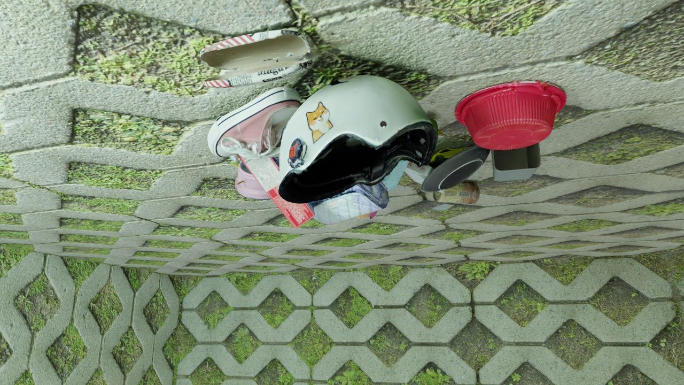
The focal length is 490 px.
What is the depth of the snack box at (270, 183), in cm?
103.2
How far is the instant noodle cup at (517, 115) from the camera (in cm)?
88.8
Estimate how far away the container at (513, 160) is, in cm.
103.0
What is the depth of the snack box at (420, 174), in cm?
117.9
